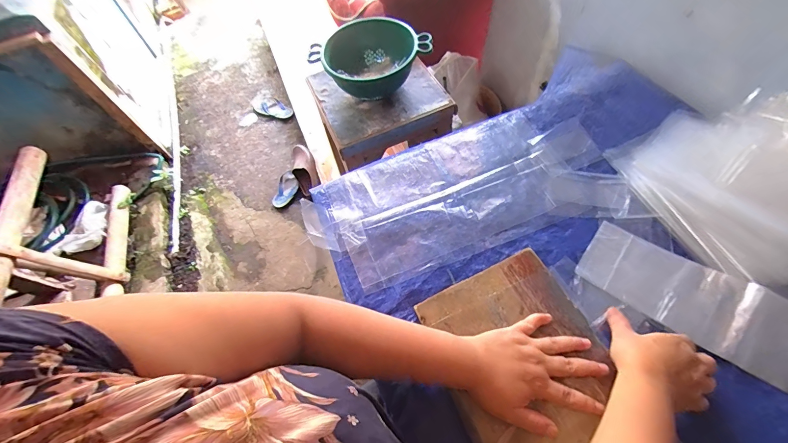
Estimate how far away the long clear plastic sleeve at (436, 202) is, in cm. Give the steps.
Edge pixels: (323, 238), (589, 137)
Actual size ≈ 45.2 cm
Size in the image = sqrt((589 - 323)^2 + (238 - 137)^2) = 285 px
Focal length ≈ 340 px
Distance = focal length * actual size / size in the image = 340 * 45.2 / 285 = 53.9 cm
